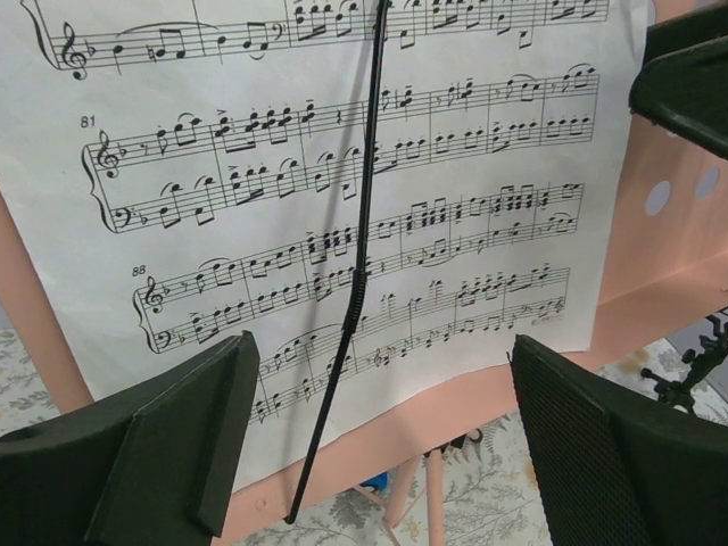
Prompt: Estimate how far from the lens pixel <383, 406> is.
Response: 0.21 metres, roughly.

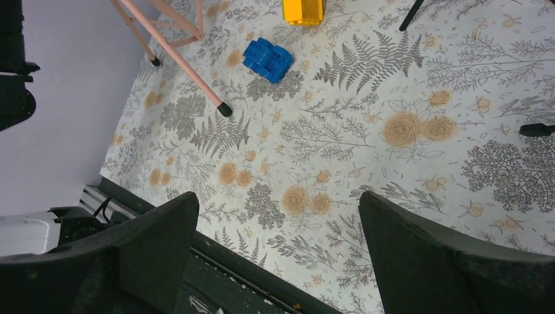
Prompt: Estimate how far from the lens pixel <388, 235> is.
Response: 0.11 metres, roughly.

